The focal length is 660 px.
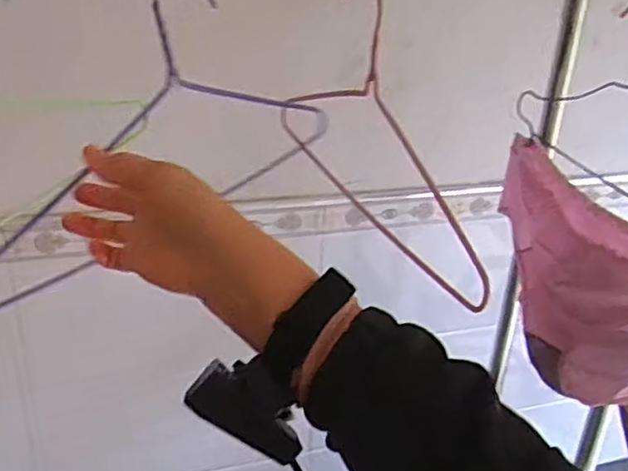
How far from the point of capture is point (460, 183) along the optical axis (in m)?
1.379

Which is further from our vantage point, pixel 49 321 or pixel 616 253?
pixel 49 321

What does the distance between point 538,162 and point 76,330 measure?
1031 mm

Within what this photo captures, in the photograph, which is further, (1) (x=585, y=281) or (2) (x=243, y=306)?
(1) (x=585, y=281)

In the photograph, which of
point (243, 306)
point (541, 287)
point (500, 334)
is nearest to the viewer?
point (243, 306)

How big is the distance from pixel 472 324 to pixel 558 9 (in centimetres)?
67.0

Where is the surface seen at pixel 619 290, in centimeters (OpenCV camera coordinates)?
(33.5, 6.0, 71.7)

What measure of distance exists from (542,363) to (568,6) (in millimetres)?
559

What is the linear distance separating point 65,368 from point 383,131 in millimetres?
844

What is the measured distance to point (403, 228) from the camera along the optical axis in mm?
1468

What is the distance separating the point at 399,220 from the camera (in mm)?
1459

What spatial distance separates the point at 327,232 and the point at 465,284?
13.08 inches

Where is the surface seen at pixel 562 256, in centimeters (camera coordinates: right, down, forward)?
(30.1, 2.6, 79.2)

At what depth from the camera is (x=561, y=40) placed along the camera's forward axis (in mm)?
1067

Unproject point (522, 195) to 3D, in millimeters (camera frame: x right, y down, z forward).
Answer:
(272, -51, 854)

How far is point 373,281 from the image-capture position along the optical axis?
1482mm

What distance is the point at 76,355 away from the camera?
1.421 meters

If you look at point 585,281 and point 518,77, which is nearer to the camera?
point 585,281

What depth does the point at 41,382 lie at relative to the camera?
1.414 meters

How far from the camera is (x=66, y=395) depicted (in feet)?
4.700

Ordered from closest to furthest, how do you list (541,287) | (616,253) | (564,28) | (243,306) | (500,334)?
(243,306) < (616,253) < (541,287) < (564,28) < (500,334)

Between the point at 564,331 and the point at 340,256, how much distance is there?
72.2 centimetres

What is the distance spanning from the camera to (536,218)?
2.728 ft
